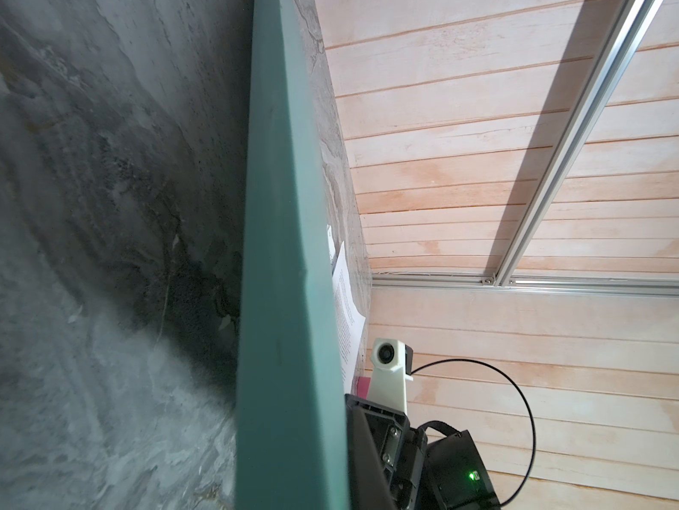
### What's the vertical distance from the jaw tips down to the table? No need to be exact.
10 centimetres

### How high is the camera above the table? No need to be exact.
12 centimetres

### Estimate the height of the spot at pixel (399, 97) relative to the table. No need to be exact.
10 centimetres

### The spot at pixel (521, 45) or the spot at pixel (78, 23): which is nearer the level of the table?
The spot at pixel (78, 23)

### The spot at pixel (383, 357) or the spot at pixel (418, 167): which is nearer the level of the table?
The spot at pixel (383, 357)

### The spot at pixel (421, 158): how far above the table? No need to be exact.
14 centimetres

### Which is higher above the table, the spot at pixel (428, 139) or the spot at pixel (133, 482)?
The spot at pixel (428, 139)

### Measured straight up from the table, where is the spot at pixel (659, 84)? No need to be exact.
47 centimetres

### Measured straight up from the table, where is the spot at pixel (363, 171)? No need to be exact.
2 centimetres

